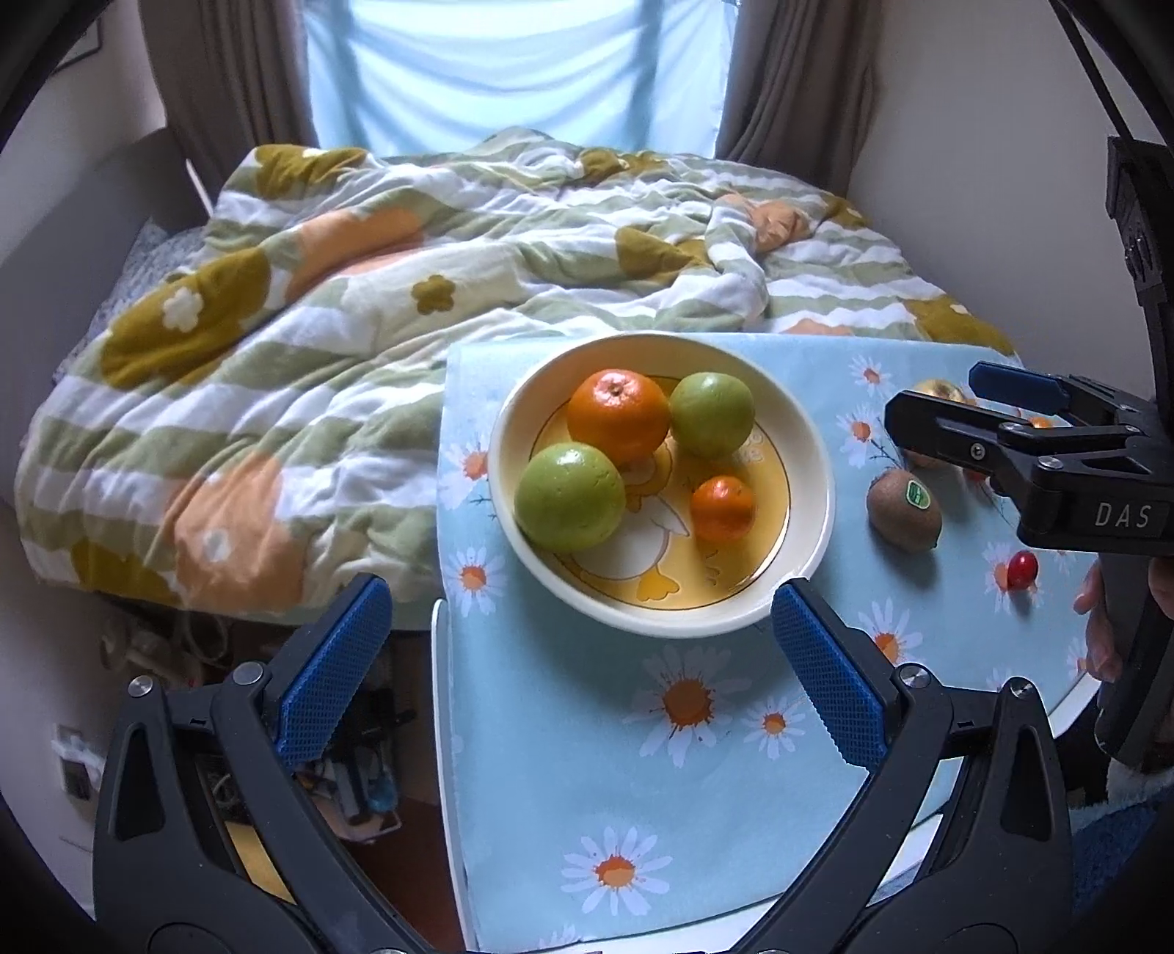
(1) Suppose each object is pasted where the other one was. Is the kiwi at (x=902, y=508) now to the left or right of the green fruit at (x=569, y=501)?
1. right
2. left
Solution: 2.
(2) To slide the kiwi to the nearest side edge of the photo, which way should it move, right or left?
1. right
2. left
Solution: 1.
